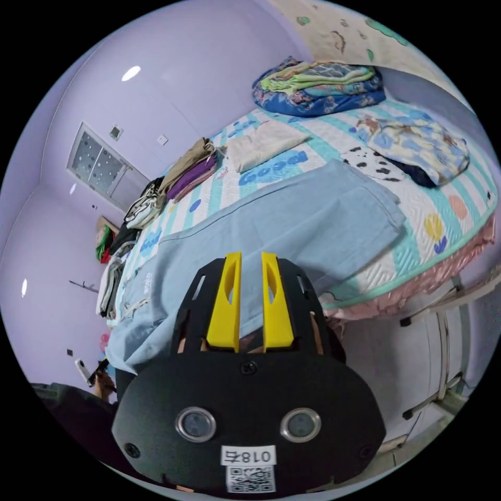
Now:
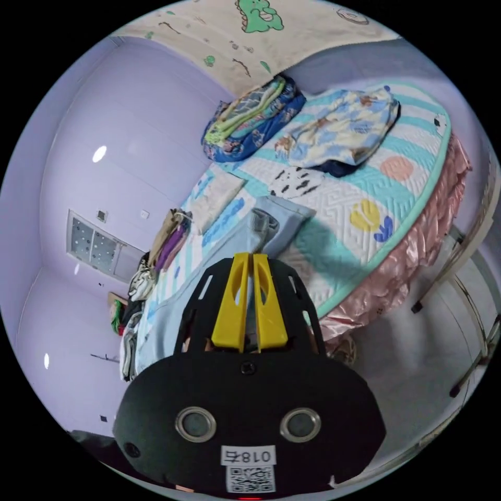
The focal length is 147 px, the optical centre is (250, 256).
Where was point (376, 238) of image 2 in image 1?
[434, 248]
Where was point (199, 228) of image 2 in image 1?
[238, 165]
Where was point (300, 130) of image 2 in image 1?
[386, 123]
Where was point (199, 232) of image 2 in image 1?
[238, 169]
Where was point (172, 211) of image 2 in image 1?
[204, 140]
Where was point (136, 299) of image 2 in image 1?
[133, 226]
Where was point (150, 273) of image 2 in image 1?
[156, 201]
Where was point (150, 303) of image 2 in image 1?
[147, 234]
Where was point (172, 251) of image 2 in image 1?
[192, 182]
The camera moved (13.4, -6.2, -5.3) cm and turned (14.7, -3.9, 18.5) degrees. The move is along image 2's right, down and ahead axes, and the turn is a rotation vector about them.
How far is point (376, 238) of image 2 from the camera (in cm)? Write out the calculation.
Match in image 1: (434, 248)
Lens distortion: too large to triangulate
Depth by eye ≈ 17.6 cm
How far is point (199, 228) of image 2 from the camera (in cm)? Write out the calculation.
Match in image 1: (238, 165)
Lens distortion: too large to triangulate
Depth by eye ≈ 60.3 cm
